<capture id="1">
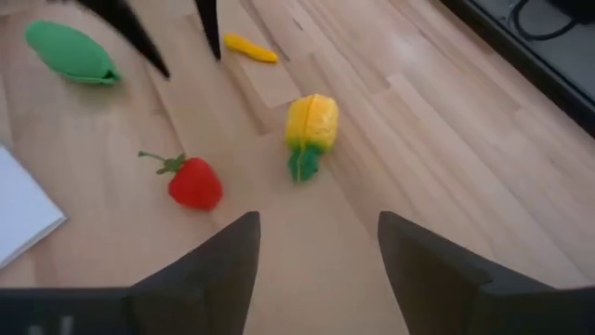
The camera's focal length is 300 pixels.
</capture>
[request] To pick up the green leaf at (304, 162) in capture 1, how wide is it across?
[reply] 2.5 cm
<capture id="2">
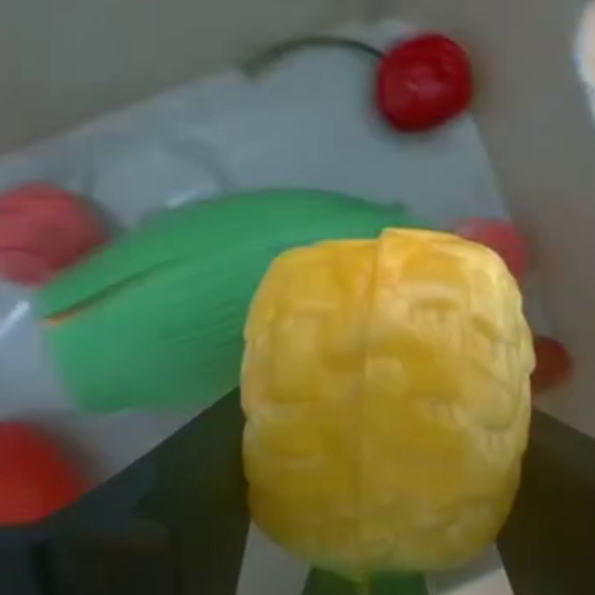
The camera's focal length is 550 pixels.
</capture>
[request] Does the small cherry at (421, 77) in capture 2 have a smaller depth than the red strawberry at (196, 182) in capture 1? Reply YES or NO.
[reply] YES
